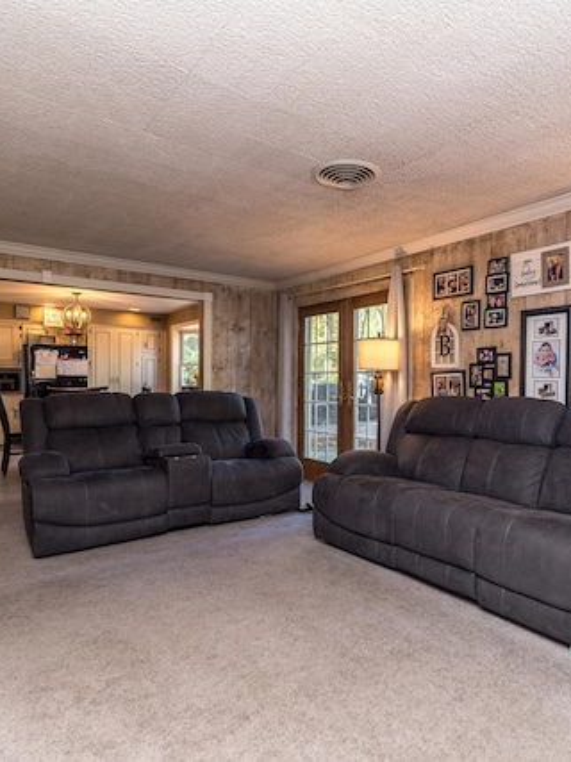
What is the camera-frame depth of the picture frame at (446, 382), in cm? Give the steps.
Opposite edges: (431, 383), (465, 383)
Physical span across the view ~ 28.5 cm
Apparent span = 465 - 431 = 34 px
Focal length ~ 520 px
Distance from the camera = focal length * physical span / apparent span = 520 * 28.5 / 34 = 435.9 cm
